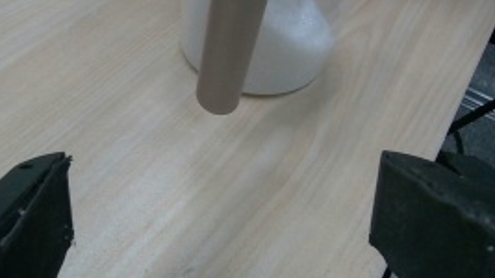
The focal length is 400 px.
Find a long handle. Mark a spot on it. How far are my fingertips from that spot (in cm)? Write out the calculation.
Where the fingertips would meet: pixel (225, 171), depth ≈ 11.4 cm
Long handle: pixel (234, 17), depth ≈ 13.2 cm
Forward = object depth - fingertip depth = 13.2 - 11.4 = 1.8 cm
Right of the fingertips ≈ 0.5 cm
Down from the fingertips ≈ -4.9 cm
Distance = √(forward² + right² + down²) = √(1.8² + 0.5² + (-4.9)²) = 5.2 cm
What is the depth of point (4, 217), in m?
0.070
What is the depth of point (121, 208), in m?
0.161
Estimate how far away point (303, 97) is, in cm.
20.5
